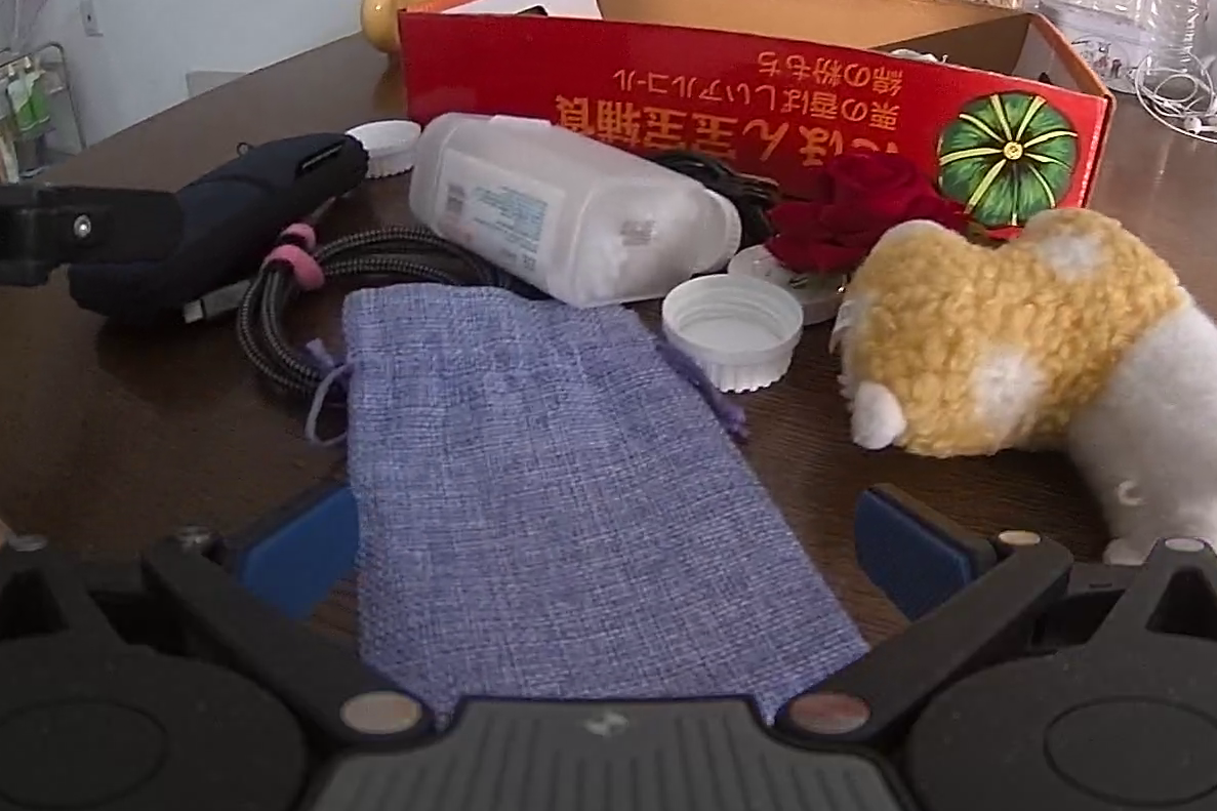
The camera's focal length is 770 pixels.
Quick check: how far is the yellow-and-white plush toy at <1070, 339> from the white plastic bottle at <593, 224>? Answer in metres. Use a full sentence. distance from the yellow-and-white plush toy at <1070, 339> to the white plastic bottle at <593, 224> is roughly 0.136 metres
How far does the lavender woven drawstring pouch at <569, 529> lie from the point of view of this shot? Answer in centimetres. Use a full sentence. The camera sees the lavender woven drawstring pouch at <569, 529> at a depth of 16.4 centimetres.
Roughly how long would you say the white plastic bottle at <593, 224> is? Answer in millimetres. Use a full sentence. At its longest, the white plastic bottle at <593, 224> measures roughly 104 millimetres.
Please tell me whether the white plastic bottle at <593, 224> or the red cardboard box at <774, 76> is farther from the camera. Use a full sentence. Of the white plastic bottle at <593, 224> and the red cardboard box at <774, 76>, the one sitting further away is the red cardboard box.
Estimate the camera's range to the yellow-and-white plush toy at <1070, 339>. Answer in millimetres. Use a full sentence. Looking through the camera, the yellow-and-white plush toy at <1070, 339> is about 159 millimetres away.
